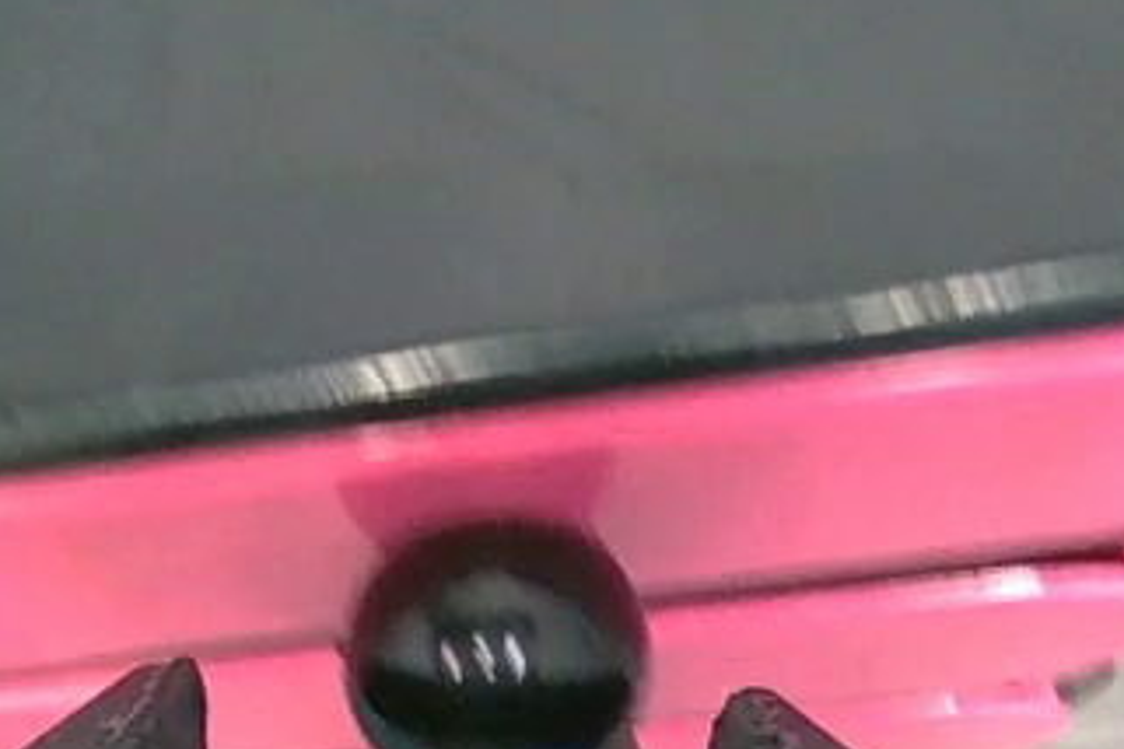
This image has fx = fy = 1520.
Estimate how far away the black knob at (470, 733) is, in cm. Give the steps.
Real span: about 2.7 cm
Edges: (362, 733), (635, 733)
Apparent span = 635 - 362 = 273 px
Depth = focal length * real span / apparent span = 1520 * 2.7 / 273 = 15.0 cm
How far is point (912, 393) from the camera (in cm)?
13.2
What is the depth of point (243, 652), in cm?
17.9
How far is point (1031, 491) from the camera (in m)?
0.155
